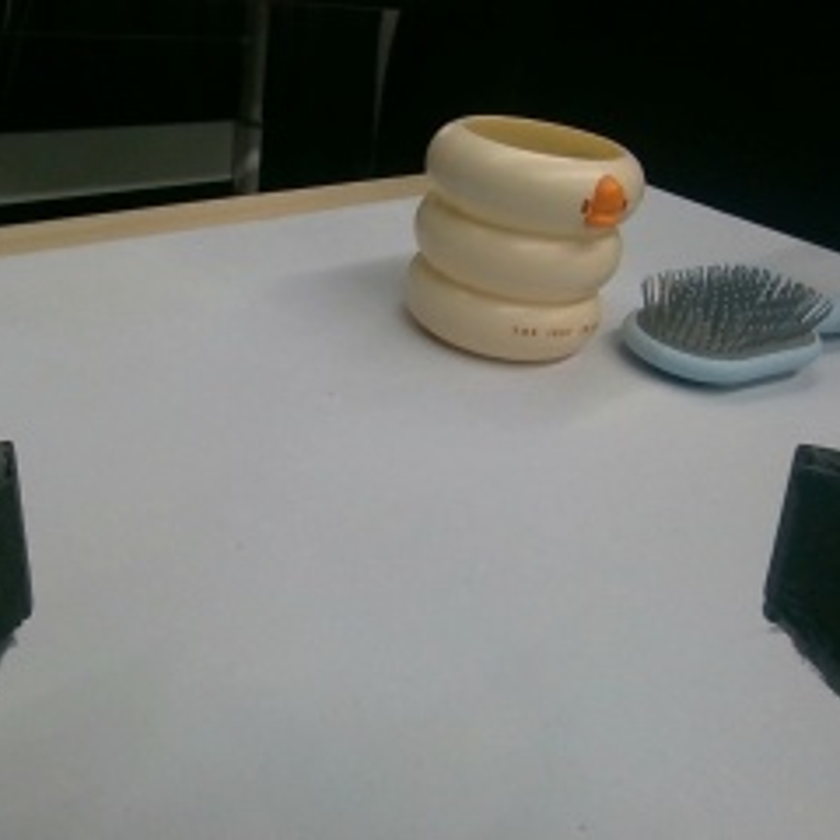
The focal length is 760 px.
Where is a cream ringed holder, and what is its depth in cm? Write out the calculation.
Pixel: (526, 243)
Edges: (419, 215), (616, 264)
Size in the image = √((616 − 419)² + (264 − 215)²) = 203 px
Real size ≈ 9.5 cm
Distance = focal length × real size / size in the image = 760 × 9.5 / 203 = 35.6 cm
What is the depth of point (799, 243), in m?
0.61
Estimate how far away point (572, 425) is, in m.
0.34
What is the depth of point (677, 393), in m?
0.38
